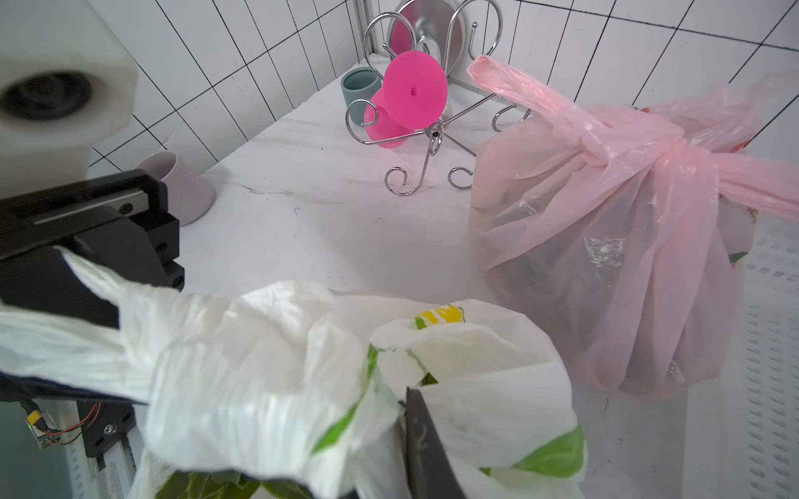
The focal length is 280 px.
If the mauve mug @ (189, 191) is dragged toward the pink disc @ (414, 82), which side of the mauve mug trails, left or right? left
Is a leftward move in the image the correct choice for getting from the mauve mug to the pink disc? no
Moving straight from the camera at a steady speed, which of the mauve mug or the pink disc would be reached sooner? the pink disc
